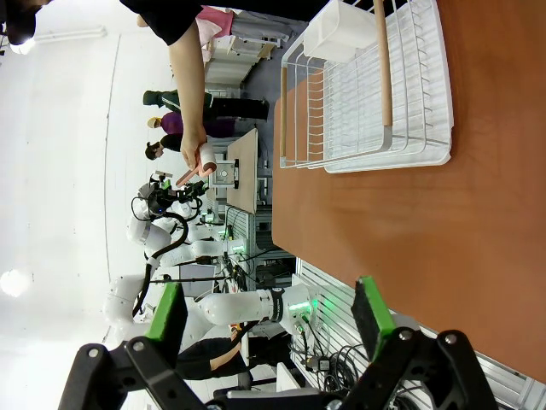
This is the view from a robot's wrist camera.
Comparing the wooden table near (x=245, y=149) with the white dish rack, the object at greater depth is the wooden table.
